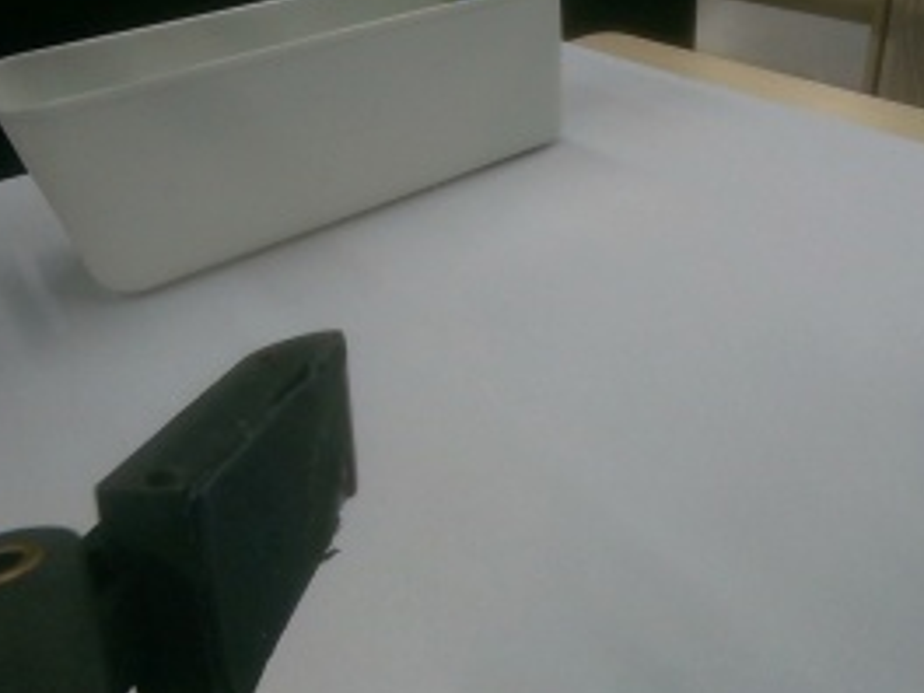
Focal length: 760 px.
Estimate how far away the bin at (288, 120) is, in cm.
36.2
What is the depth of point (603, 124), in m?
0.481
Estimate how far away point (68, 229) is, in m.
0.329
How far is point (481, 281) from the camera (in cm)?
34.4
